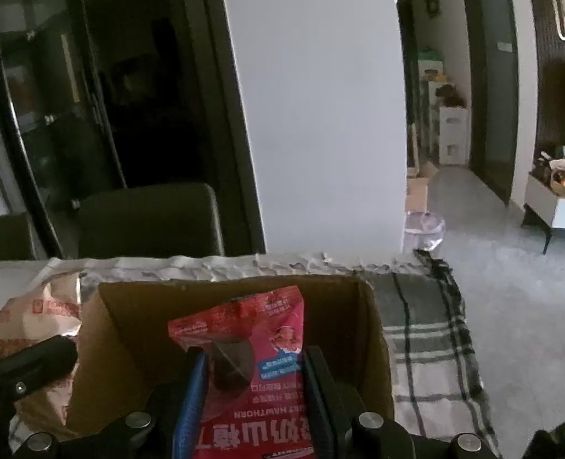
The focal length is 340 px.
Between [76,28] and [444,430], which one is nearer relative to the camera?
[444,430]

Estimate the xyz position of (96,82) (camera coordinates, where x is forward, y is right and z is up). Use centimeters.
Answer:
(131.2, -84.9, 72.0)

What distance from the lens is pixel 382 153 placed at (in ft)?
4.082

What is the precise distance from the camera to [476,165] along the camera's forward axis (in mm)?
2948

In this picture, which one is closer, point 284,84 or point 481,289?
point 284,84

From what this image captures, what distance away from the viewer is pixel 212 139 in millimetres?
1429

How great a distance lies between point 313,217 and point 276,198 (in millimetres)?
173

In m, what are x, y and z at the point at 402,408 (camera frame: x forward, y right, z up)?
(0.292, 0.125, -0.176)

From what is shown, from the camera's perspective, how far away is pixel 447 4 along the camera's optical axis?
8.904ft

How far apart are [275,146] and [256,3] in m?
0.564

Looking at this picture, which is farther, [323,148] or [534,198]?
[534,198]

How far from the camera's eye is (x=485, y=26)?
2.227m

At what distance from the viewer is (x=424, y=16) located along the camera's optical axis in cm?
332.9

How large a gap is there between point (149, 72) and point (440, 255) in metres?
1.794

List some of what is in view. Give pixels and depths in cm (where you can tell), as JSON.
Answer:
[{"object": "red snack packet", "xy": [249, 380], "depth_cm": 10.3}, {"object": "open box", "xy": [369, 341]}]

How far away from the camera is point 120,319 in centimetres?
28.5

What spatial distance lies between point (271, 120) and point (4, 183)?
163.5 centimetres

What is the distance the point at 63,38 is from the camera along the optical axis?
1.212 m
